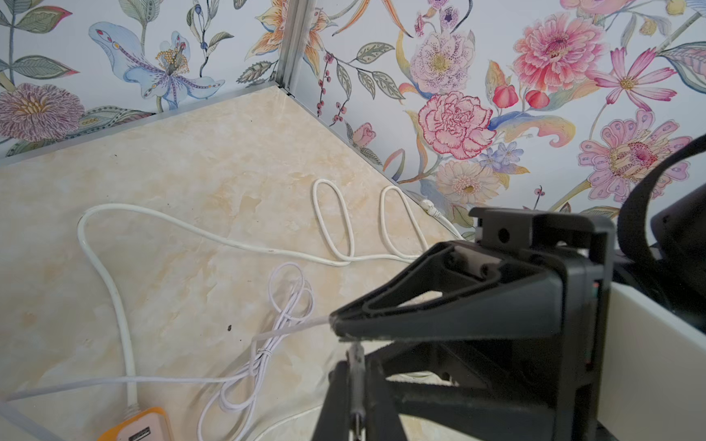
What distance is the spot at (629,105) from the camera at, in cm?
43.1 centimeters
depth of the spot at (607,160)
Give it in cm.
47.9 centimeters
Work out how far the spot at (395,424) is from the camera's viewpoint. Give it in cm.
6.7 centimeters
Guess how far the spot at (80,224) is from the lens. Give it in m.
0.339 meters
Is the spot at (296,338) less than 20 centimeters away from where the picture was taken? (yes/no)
No
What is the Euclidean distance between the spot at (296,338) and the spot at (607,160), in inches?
23.4 inches
